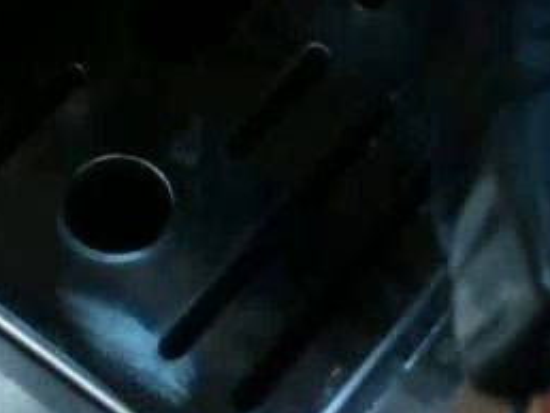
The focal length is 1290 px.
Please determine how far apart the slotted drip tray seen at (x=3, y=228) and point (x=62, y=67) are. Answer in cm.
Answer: ~3.4 cm
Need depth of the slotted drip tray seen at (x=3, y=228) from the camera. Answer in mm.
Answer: ~228 mm
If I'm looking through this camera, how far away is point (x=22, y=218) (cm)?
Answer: ~22.9 cm
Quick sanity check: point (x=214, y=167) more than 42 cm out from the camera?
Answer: no
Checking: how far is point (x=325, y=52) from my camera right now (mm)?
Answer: ~247 mm
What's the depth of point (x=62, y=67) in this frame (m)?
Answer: ~0.243 m
